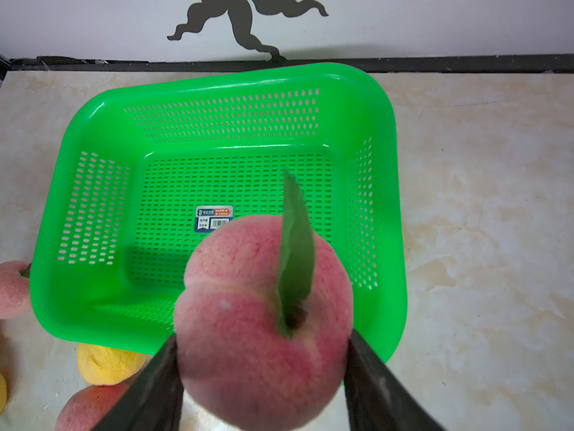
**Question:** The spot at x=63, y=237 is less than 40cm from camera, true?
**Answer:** Yes.

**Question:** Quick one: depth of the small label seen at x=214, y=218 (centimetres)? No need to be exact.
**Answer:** 33cm.

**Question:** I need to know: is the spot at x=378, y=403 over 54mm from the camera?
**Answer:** Yes.

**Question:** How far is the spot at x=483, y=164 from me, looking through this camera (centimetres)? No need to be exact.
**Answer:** 30cm.

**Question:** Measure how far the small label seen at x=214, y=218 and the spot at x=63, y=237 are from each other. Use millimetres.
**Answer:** 177mm.

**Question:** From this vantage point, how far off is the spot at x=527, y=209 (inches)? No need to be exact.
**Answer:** 11in.

